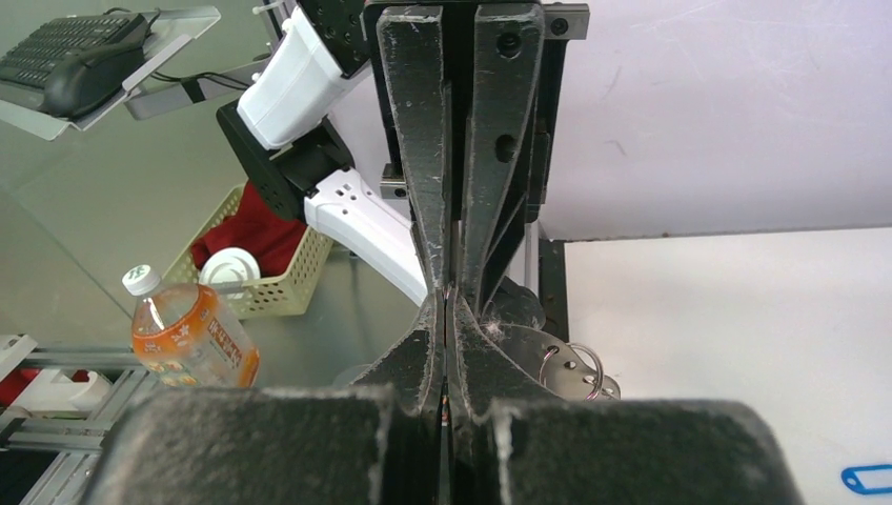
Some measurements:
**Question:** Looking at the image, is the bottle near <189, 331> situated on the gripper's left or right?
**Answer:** The side of the gripper that the bottle near <189, 331> is on is the left.

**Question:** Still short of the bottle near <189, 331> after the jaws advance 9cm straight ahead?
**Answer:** Yes.

